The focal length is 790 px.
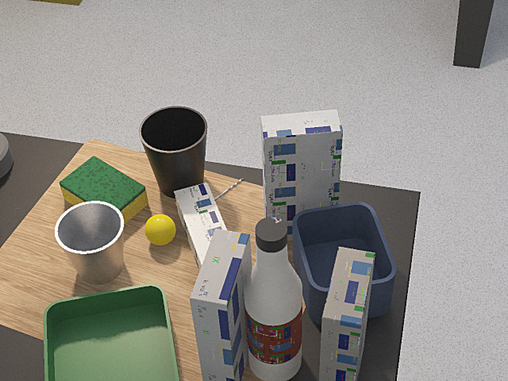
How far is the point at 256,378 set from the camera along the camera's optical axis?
35.11 inches

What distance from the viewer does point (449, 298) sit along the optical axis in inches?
69.60

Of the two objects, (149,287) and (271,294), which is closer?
(271,294)

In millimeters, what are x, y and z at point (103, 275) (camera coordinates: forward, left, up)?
(971, 184, -103)

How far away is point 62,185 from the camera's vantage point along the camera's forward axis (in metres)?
1.06

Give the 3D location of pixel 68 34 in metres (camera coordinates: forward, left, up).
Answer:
(2.496, 0.583, 0.490)

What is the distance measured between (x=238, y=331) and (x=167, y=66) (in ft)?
5.39

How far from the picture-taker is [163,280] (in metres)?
0.99

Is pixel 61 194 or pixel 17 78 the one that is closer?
pixel 61 194

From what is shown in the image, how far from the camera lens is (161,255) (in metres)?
1.02

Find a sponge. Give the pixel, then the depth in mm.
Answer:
[104, 187], 1054 mm

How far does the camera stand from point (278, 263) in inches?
29.70

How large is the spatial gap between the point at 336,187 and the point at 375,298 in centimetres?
14.1

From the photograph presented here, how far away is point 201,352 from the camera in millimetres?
823

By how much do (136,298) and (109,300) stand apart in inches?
1.29

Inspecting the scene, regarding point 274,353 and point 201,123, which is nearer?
point 274,353

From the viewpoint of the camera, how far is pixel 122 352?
0.92 m

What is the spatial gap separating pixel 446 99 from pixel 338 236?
4.335 ft
